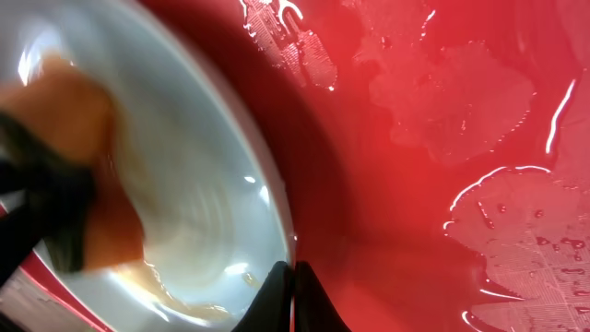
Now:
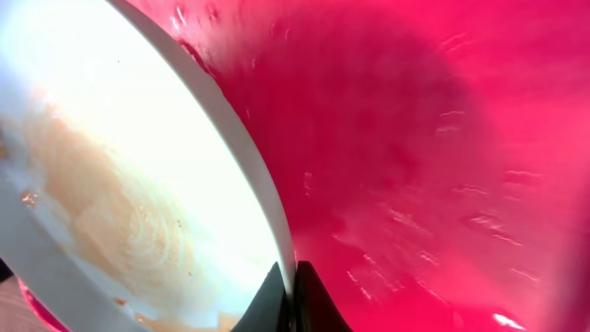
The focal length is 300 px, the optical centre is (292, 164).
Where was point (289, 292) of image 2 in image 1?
on the gripper
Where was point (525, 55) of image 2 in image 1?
out of view
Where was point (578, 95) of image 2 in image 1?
out of view
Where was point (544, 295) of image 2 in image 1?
out of view
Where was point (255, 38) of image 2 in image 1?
out of view
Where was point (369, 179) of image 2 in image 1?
out of view
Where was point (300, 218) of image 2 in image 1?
[425, 270]
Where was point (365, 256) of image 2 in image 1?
out of view
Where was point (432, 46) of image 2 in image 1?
out of view
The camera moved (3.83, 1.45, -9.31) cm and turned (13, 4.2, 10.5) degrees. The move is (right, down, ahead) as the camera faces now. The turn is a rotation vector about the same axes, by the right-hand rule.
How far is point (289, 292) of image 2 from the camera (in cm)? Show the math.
Match in image 1: it moves with the camera, so can't triangulate
Depth by eye ≈ 7.8 cm
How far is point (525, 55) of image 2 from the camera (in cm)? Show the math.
Match in image 1: out of view, so can't triangulate
Depth by eye ≈ 13.1 cm
